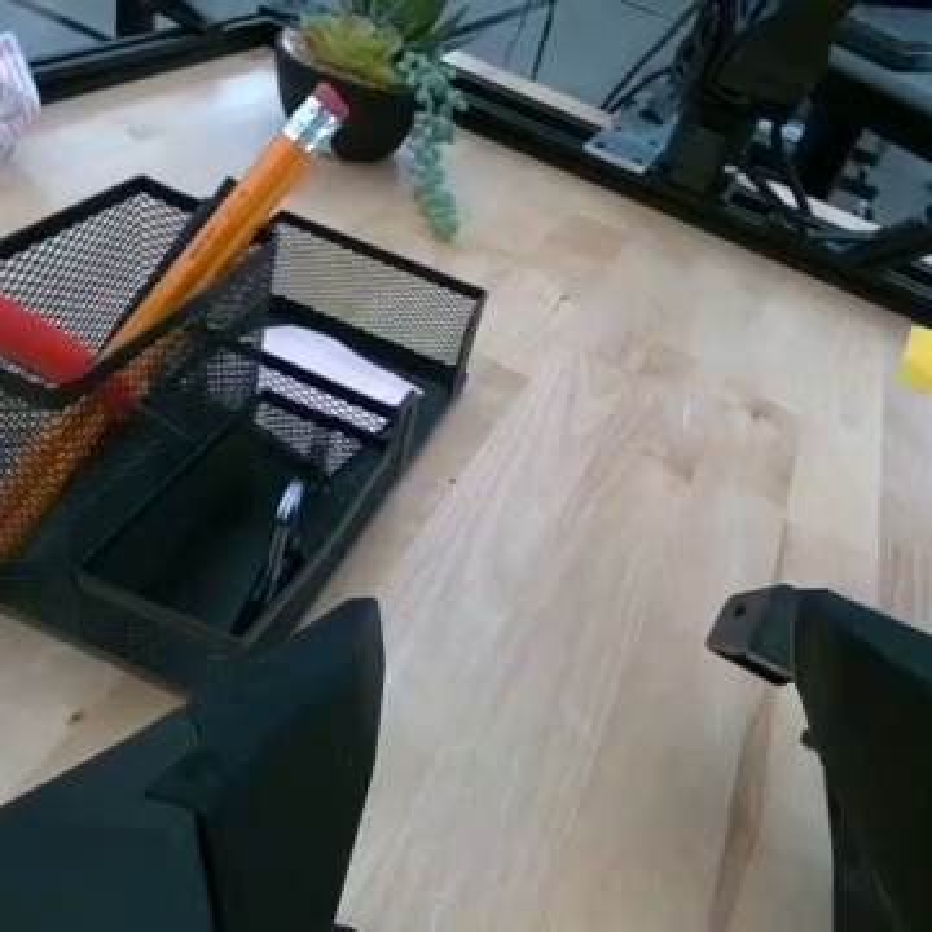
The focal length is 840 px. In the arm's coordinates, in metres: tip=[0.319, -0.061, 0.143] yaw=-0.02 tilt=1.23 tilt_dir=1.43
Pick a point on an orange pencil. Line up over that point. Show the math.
Orange pencil: pixel (187, 260)
Where the gripper would land: below the picture
Offset right in the picture ~ -0.091 m
Offset up in the picture ~ 0.162 m
Picture right, in the arm's axes = (cos(yaw), sin(yaw)) = (cos(-0.02), sin(-0.02)) = (1.000, -0.020)
Picture up, in the arm's axes = (-sin(yaw), cos(yaw)) = (0.020, 1.000)
Move = offset right * picture right + offset up * picture up = -0.091 * (1.000, -0.020) + 0.162 * (0.020, 1.000) = (-0.088, 0.164) m
New position = tip + move = (0.319, -0.061) + (-0.088, 0.164) = (0.231, 0.103) m
Distance to move = sqrt((-0.088)**2 + 0.164**2) = 0.186 m
Lined up to begin with (within 0.02 m)? 0.186 >= 0.02, so no
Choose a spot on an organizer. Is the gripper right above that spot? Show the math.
Organizer: pixel (174, 412)
Where the gripper would land: below the picture
Offset right in the picture ~ -0.087 m
Offset up in the picture ~ 0.142 m
Picture right, in the arm's axes = (cos(yaw), sin(yaw)) = (cos(-0.02), sin(-0.02)) = (1.000, -0.020)
Picture up, in the arm's axes = (-sin(yaw), cos(yaw)) = (0.020, 1.000)
Move = offset right * picture right + offset up * picture up = -0.087 * (1.000, -0.020) + 0.142 * (0.020, 1.000) = (-0.084, 0.144) m
New position = tip + move = (0.319, -0.061) + (-0.084, 0.144) = (0.235, 0.083) m
Distance to move = sqrt((-0.084)**2 + 0.144**2) = 0.167 m
Lined up (within 0.02 m)? 0.167 >= 0.02, so no
